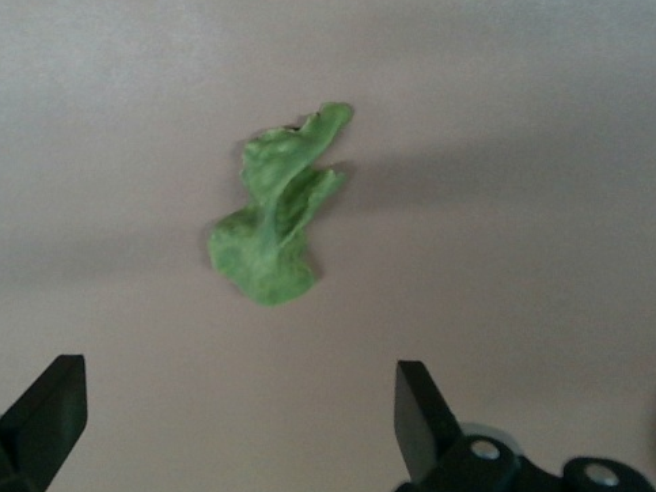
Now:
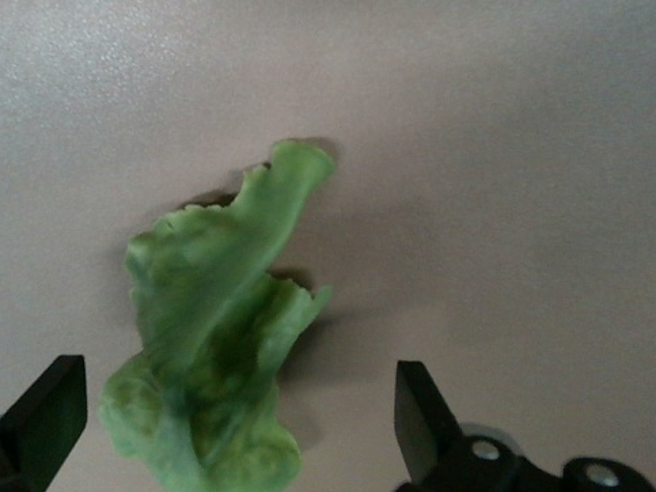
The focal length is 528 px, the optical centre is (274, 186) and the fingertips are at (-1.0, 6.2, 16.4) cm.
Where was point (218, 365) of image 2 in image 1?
[286, 205]
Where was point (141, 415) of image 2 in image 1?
[243, 231]
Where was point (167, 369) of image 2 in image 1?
[264, 201]
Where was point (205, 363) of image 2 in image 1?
[279, 204]
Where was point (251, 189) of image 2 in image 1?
[310, 123]
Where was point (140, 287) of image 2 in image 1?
[253, 163]
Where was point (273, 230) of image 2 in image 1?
[322, 139]
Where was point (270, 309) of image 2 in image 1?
[315, 180]
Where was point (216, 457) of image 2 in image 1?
[280, 254]
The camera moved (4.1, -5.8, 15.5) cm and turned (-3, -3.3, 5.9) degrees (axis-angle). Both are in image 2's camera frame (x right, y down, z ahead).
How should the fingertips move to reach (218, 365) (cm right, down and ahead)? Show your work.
Match in image 1: (286, 205)
Lens distortion: small
Corrected for the turn = (286, 205) rotated by (3, 3.3, -5.9) degrees = (317, 174)
Parallax in y = 174 - 365 = -191 px
Pixels from centre = 174 - 186 = -12 px
Depth = (focal length · move down - pixels from centre · move ahead) / parallax = (528 · (-5.8) - (-12) · 15.5) / (-191) = (-3062.4 - (-186)) / (-191) = -2876.4 / (-191) = 15.1 cm
Right of the camera = (x - centre x) · depth / focal length = (218 - 274) · 15.1 / 528 = -1.6 cm
Down from the camera = (y - centre y) · depth / focal length = (365 - 186) · 15.1 / 528 = 5.1 cm
From the fingertips = (right, down, depth) - fingertips = (-1.6, 5.1, 15.1) - (-1.0, 6.2, 16.4) = (-0.6, -1.1, -1.3) cm
Between the fingers? maybe
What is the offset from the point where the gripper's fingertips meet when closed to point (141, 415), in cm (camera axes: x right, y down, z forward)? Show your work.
Match in image 1: (243, 231)
Lens distortion: small
Corrected for the turn = (243, 231) rotated by (3, 3.3, -5.9) degrees = (277, 205)
Parallax in y = 205 - 415 = -210 px
Pixels from centre = 205 - 186 = 19 px
Depth = (focal length · move down - pixels from centre · move ahead) / parallax = (528 · (-5.8) - 19 · 15.5) / (-210) = (-3062.4 - 294.5) / (-210) = -3356.9 / (-210) = 16.0 cm
Right of the camera = (x - centre x) · depth / focal length = (141 - 274) · 16.0 / 528 = -4.0 cm
Down from the camera = (y - centre y) · depth / focal length = (415 - 186) · 16.0 / 528 = 6.9 cm
From the fingertips = (right, down, depth) - fingertips = (-4.0, 6.9, 16.0) - (-1.0, 6.2, 16.4) = (-3.0, 0.7, -0.4) cm
Between the fingers? maybe
